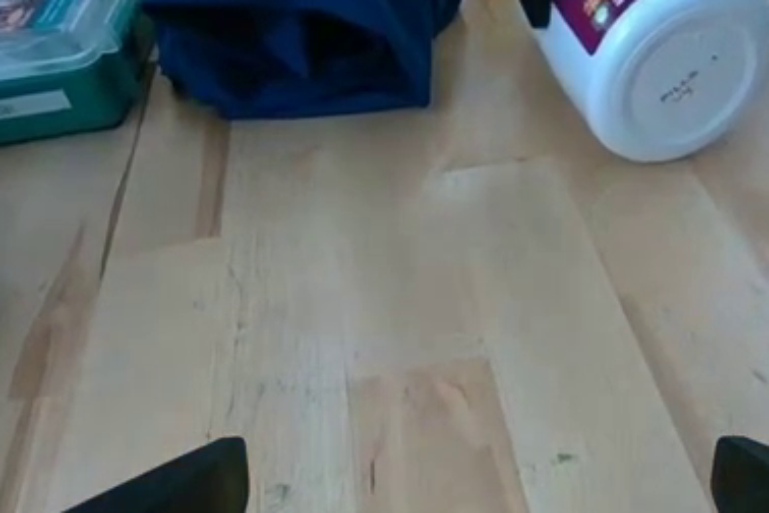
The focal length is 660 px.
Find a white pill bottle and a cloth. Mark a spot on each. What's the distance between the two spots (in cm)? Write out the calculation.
White pill bottle: at (656, 41), depth ≈ 20.3 cm
Cloth: at (285, 45), depth ≈ 27.7 cm
Difference in the image plane ≈ 13.4 cm
Depth difference = 27.7 − 20.3 = 7.4 cm
Straight-line distance = √(difference in the image plane² + depth difference²) = √(13.4² + 7.4²) = 15.3 cm
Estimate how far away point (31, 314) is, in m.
0.234
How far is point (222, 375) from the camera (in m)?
0.206
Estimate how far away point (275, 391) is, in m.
0.200
